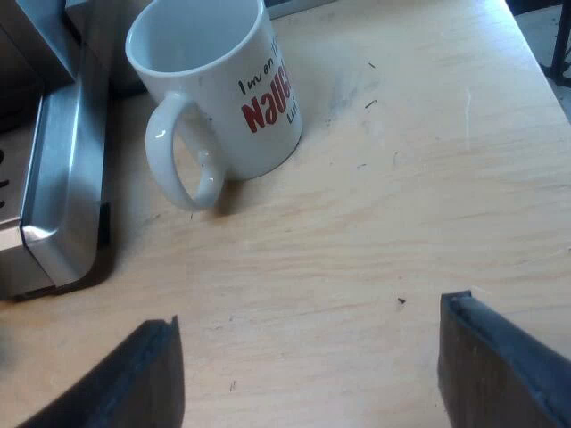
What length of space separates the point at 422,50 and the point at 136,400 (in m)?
0.350

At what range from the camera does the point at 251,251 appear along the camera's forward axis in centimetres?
32.6

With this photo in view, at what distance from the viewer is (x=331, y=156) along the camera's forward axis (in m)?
0.350

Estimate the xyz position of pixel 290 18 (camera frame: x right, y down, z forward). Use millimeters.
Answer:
(-3, -164, 436)

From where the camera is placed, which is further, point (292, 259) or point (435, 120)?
point (435, 120)

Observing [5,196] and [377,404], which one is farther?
[5,196]

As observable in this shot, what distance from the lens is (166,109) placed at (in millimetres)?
288

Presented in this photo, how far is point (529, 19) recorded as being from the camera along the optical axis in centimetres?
135.8

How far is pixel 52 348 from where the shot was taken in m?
0.324

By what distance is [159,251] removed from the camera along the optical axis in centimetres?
34.3

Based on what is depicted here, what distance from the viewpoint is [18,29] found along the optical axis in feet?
1.102

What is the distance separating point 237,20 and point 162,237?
0.466ft

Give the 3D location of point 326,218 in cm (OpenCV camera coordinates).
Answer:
(1.9, -0.3, 32.5)

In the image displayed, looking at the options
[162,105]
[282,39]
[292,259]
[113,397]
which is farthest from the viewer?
[282,39]

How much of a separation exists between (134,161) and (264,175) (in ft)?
0.337

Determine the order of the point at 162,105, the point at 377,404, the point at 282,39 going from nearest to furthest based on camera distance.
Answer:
the point at 377,404, the point at 162,105, the point at 282,39

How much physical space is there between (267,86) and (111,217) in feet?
0.468

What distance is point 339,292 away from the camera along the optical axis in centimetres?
29.7

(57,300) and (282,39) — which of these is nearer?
(57,300)

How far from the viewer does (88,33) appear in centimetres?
38.9

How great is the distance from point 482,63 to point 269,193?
164 mm

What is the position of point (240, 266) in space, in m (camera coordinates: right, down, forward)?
(-0.032, 0.025, 0.322)

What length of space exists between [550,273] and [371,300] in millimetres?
89
